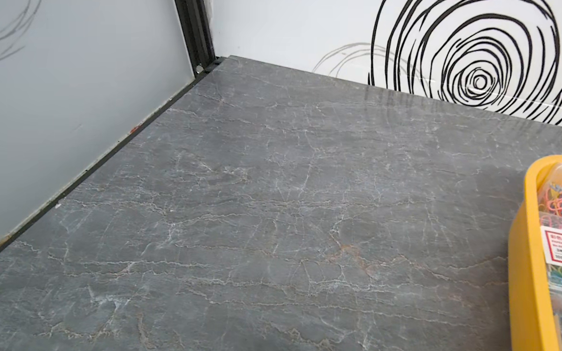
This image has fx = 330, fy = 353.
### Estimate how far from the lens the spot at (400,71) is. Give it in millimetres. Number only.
493

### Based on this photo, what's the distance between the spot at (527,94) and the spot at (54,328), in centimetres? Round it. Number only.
58

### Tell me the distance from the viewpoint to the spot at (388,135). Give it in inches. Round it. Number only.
15

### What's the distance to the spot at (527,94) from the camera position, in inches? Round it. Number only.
17

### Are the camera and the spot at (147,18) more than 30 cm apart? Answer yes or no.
Yes.

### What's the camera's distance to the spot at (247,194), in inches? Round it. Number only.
13

